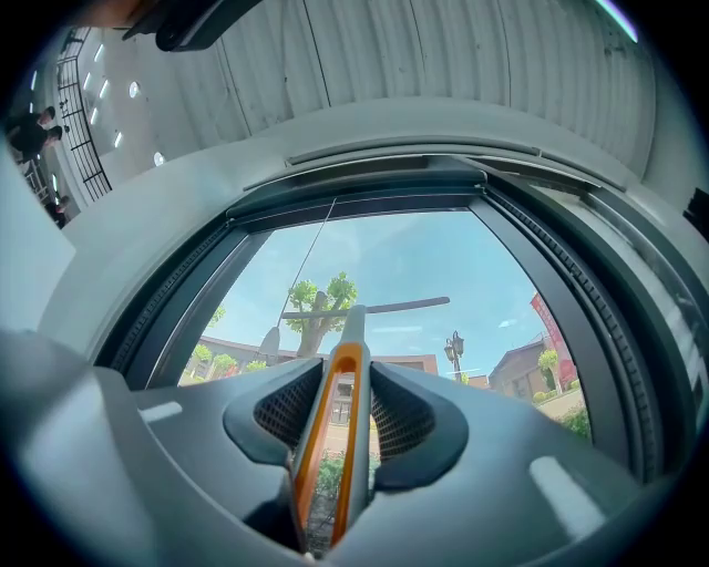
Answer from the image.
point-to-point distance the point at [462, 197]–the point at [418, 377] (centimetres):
47.6
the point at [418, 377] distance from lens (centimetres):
7.0
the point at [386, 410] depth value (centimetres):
7.4
